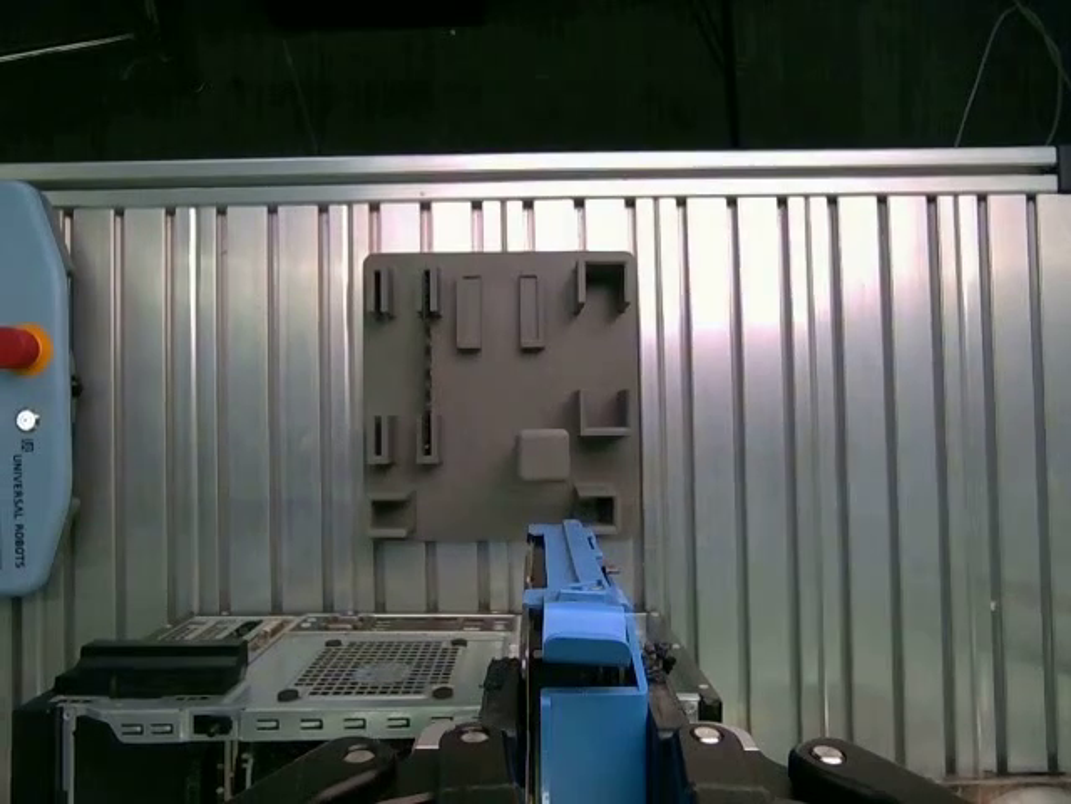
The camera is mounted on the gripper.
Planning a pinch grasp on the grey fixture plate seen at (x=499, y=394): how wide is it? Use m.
0.202 m
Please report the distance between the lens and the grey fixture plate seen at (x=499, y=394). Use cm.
49.7 cm
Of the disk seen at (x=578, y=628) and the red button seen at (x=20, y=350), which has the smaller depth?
The disk
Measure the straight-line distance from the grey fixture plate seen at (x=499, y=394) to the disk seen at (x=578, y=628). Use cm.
36.7 cm
